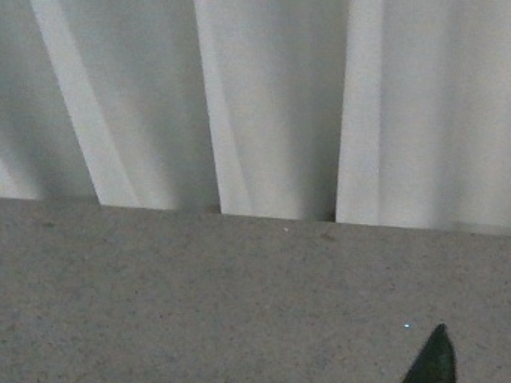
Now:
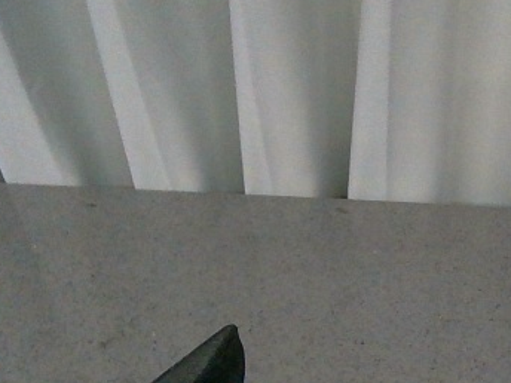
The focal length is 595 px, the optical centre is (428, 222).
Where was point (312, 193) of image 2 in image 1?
[296, 214]
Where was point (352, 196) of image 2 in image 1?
[340, 219]
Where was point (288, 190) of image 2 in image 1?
[270, 210]
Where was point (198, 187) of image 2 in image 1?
[169, 204]
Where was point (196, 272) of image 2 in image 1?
[158, 315]
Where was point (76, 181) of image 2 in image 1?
[34, 194]
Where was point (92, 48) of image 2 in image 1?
[44, 49]
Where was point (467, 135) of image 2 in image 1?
[470, 157]
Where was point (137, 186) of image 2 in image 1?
[102, 201]
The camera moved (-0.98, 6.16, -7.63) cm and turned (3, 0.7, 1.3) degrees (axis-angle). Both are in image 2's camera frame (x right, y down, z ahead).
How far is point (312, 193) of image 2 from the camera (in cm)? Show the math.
In image 1: (296, 214)
Lens distortion: small
Corrected for the turn = (296, 214) rotated by (-3, -0.7, -1.3) degrees = (288, 248)
Shift in y = 248 - 193 = 55 px
Pixels from centre = 248 - 222 = 26 px
Depth = (focal length * move down - pixels from centre * move ahead) / shift = (595 * 6.16 - 26 * (-7.63)) / 55 = (3665.2 - (-198.38)) / 55 = 3863.58 / 55 = 70.2 cm
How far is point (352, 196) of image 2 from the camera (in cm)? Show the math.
In image 1: (340, 219)
Lens distortion: small
Corrected for the turn = (340, 219) rotated by (-3, -0.7, -1.3) degrees = (333, 252)
Shift in y = 252 - 196 = 56 px
Pixels from centre = 252 - 222 = 30 px
Depth = (focal length * move down - pixels from centre * move ahead) / shift = (595 * 6.16 - 30 * (-7.63)) / 56 = (3665.2 - (-228.9)) / 56 = 3894.1 / 56 = 69.5 cm
